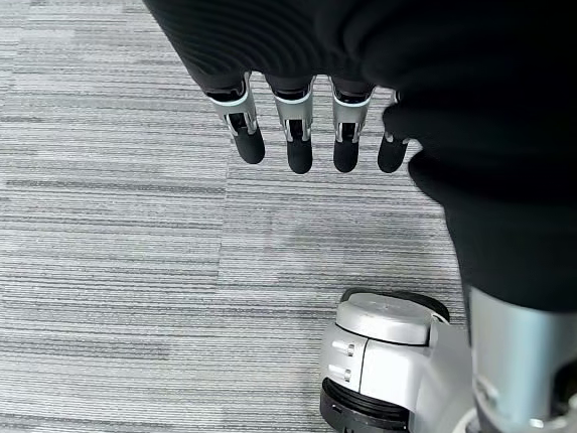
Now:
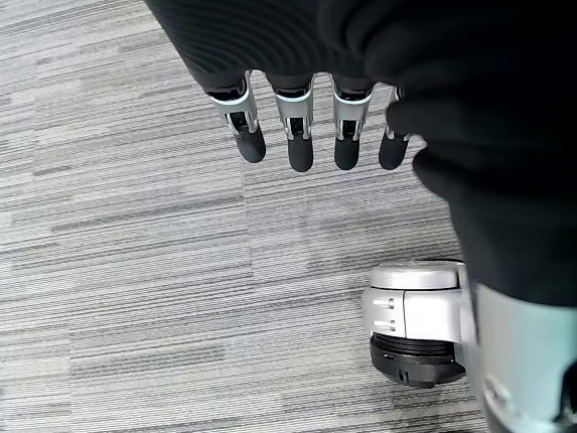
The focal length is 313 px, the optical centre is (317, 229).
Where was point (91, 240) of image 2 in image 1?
[47, 203]
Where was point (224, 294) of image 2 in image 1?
[182, 289]
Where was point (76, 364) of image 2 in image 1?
[2, 334]
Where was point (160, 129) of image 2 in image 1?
[150, 101]
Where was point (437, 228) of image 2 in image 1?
[417, 261]
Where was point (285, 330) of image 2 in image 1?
[240, 340]
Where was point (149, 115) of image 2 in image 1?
[141, 83]
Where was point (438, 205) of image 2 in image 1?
[421, 239]
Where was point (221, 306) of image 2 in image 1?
[176, 301]
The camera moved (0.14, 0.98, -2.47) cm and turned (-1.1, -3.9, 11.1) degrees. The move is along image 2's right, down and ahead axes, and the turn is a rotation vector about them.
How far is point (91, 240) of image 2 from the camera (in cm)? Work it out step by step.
Match in image 1: (47, 203)
Lens distortion: small
With the camera's turn undone = (47, 203) rotated by (1.1, 3.9, -11.1) degrees = (82, 246)
Disparity in x = 82 - 91 = -9 px, too small to triangulate
Depth by eye ≈ 54.1 cm
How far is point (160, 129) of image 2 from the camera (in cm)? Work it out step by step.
Match in image 1: (150, 101)
Lens distortion: small
With the camera's turn undone = (150, 101) rotated by (1.1, 3.9, -11.1) degrees = (154, 130)
Disparity in x = 154 - 160 = -6 px, too small to triangulate
Depth by eye ≈ 55.5 cm
